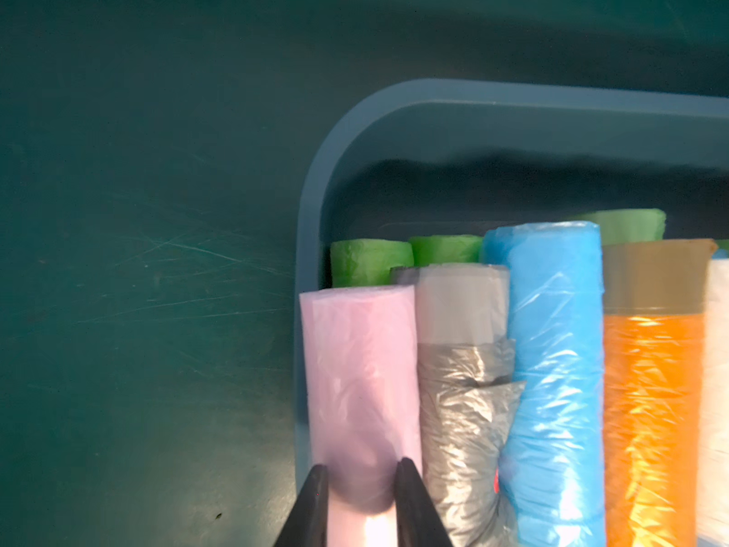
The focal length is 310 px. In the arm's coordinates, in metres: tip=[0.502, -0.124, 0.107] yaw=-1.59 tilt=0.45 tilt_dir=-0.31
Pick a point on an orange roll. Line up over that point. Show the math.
Orange roll: pixel (654, 402)
Spot straight below the gripper: (356, 468)
Error right in the picture ≈ 0.119 m
Error up in the picture ≈ 0.010 m
Picture right, in the arm's axes = (cos(yaw), sin(yaw)) = (cos(-1.59), sin(-1.59)) = (-0.019, -1.000)
Picture up, in the arm's axes = (-sin(yaw), cos(yaw)) = (1.000, -0.019)
Move = error right · picture right + error up · picture up = 0.119 · (-0.019, -1.000) + 0.010 · (1.000, -0.019) = (0.008, -0.119) m
Goal = tip + move = (0.502, -0.124) + (0.008, -0.119) = (0.510, -0.243) m
Length of the move = √(0.008² + (-0.119)²) = 0.119 m
Lined up already (within 0.02 m)? 0.119 ≥ 0.02, so no
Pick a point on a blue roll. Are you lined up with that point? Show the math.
Blue roll: pixel (554, 354)
Spot straight below the gripper: (356, 468)
Error right in the picture ≈ 0.074 m
Error up in the picture ≈ 0.029 m
Picture right, in the arm's axes = (cos(yaw), sin(yaw)) = (cos(-1.59), sin(-1.59)) = (-0.019, -1.000)
Picture up, in the arm's axes = (-sin(yaw), cos(yaw)) = (1.000, -0.019)
Move = error right · picture right + error up · picture up = 0.074 · (-0.019, -1.000) + 0.029 · (1.000, -0.019) = (0.028, -0.075) m
Goal = tip + move = (0.502, -0.124) + (0.028, -0.075) = (0.530, -0.199) m
Length of the move = √(0.028² + (-0.075)²) = 0.080 m
Lined up (within 0.02 m)? 0.080 ≥ 0.02, so no
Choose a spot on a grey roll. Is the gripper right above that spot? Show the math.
Grey roll: pixel (459, 379)
Spot straight below the gripper: (356, 468)
Error right in the picture ≈ 0.036 m
Error up in the picture ≈ 0.023 m
Picture right, in the arm's axes = (cos(yaw), sin(yaw)) = (cos(-1.59), sin(-1.59)) = (-0.019, -1.000)
Picture up, in the arm's axes = (-sin(yaw), cos(yaw)) = (1.000, -0.019)
Move = error right · picture right + error up · picture up = 0.036 · (-0.019, -1.000) + 0.023 · (1.000, -0.019) = (0.022, -0.036) m
Goal = tip + move = (0.502, -0.124) + (0.022, -0.036) = (0.524, -0.160) m
Length of the move = √(0.022² + (-0.036)²) = 0.042 m
Lined up (within 0.02 m)? 0.042 ≥ 0.02, so no
